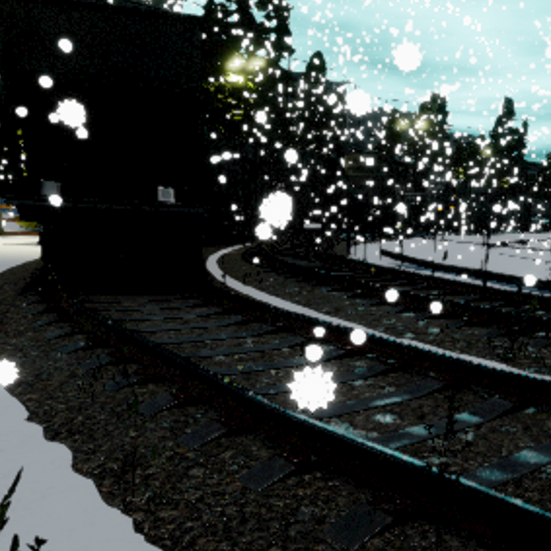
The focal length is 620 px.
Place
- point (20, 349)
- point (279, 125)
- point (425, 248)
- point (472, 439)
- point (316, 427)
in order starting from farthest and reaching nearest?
point (279, 125), point (425, 248), point (20, 349), point (472, 439), point (316, 427)

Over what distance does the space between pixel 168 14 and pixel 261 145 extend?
2749 cm

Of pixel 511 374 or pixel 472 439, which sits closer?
pixel 472 439

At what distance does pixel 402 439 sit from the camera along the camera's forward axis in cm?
401

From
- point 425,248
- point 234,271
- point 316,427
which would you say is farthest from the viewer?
point 425,248

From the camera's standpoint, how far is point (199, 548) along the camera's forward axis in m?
2.87

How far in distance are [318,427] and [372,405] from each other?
1287mm

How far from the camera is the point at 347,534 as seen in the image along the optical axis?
275 centimetres

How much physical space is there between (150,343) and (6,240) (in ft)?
74.5

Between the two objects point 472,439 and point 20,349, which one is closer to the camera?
point 472,439

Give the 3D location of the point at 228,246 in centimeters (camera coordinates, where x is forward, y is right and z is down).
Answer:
(2746, -172, -98)

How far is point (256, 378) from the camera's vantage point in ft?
18.7

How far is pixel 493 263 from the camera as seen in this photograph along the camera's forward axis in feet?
66.5

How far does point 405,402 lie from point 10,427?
2.92 m

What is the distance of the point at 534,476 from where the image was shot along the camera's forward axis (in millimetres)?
3368

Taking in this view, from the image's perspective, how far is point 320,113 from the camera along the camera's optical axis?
58.9 metres

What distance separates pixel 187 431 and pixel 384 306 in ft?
21.3

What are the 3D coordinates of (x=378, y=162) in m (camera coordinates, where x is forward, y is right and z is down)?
(39.81, 6.61, -6.67)

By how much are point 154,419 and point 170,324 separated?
3911 millimetres

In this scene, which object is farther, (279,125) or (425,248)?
(279,125)

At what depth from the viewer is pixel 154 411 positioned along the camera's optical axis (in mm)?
4668

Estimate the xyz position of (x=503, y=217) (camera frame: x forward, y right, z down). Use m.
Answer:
(62.23, 23.22, -5.80)

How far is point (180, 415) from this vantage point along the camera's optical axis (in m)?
4.57
